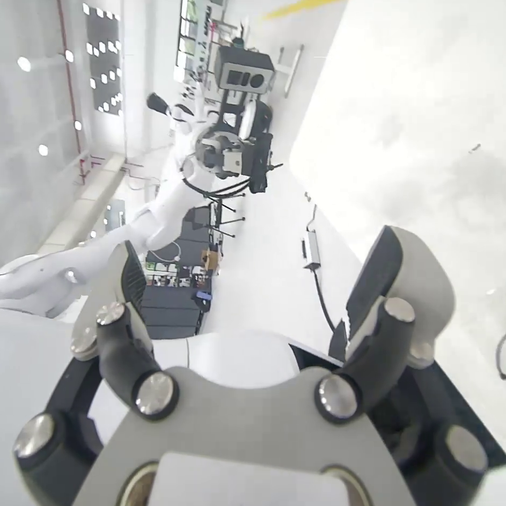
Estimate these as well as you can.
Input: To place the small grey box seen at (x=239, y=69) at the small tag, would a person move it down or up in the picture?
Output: down
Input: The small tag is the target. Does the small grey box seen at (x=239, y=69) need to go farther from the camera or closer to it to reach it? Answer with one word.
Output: closer
